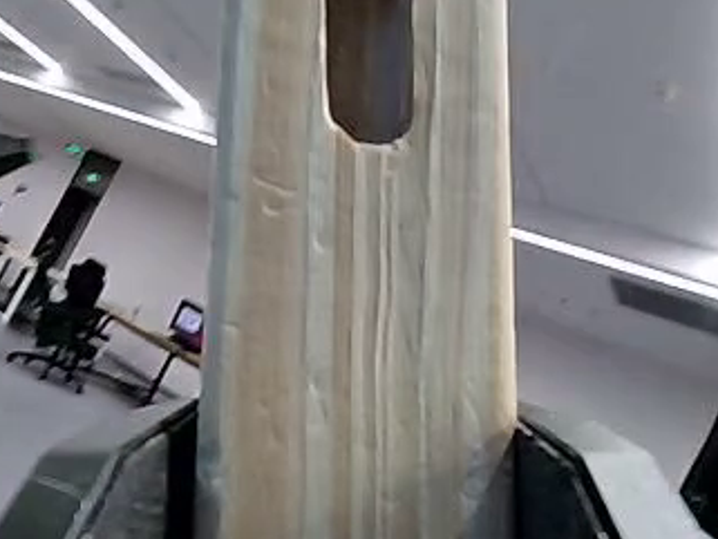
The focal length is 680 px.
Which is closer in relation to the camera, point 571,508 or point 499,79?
point 571,508

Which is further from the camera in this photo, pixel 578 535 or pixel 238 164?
pixel 238 164

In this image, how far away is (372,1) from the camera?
108 millimetres

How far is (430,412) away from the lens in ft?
0.277

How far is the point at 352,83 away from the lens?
105 mm

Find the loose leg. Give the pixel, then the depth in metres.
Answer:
[359, 311], 0.087 metres

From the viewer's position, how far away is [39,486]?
65mm

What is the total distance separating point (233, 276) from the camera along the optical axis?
0.286ft

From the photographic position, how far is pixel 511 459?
83mm

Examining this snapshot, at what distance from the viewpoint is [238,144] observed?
93 mm

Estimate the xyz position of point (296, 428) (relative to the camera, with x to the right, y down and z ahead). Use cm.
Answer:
(-0.8, 2.0, 8.2)

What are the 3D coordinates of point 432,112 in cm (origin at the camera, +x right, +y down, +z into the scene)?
(1.0, -2.1, 9.7)

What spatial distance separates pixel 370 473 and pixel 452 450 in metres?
0.011

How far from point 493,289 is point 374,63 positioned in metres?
0.039

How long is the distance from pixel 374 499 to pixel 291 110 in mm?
52

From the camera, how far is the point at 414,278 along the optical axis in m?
0.090

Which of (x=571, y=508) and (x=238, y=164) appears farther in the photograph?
(x=238, y=164)

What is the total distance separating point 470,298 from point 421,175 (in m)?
0.018
